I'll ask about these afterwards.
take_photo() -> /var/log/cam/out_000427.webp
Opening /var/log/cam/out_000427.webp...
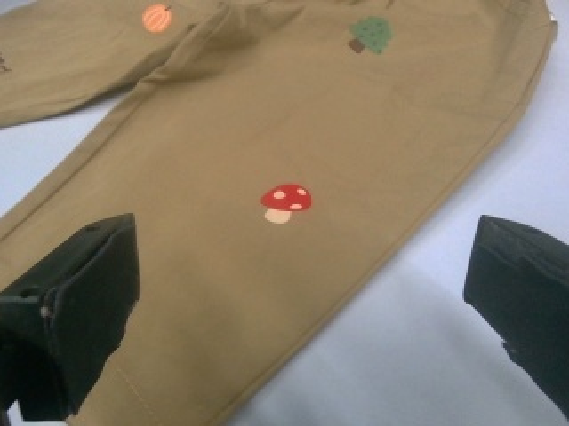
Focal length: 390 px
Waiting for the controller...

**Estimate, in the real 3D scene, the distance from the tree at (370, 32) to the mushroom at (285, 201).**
About 16.3 centimeters.

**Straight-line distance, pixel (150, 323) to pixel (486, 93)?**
About 22.5 centimeters.

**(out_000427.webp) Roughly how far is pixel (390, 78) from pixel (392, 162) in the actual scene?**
About 7.3 centimeters.

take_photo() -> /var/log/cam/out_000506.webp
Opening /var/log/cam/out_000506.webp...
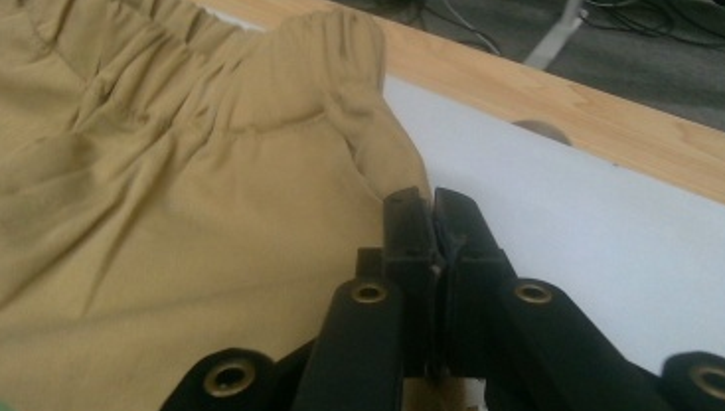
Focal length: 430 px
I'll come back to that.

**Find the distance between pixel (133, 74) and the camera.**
About 28.1 centimeters.

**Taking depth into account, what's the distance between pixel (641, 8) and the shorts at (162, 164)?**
About 186.3 centimeters.

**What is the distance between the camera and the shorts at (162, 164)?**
About 25.2 centimeters.

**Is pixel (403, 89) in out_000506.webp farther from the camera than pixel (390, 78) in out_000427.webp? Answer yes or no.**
Yes.

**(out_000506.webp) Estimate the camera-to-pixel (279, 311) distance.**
About 19.4 centimeters.

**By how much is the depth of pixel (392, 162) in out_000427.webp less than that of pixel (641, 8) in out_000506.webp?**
133.1 centimeters.

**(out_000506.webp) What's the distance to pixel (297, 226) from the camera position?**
About 22.0 centimeters.

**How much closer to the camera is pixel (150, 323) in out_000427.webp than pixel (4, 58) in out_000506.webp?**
14.1 centimeters.

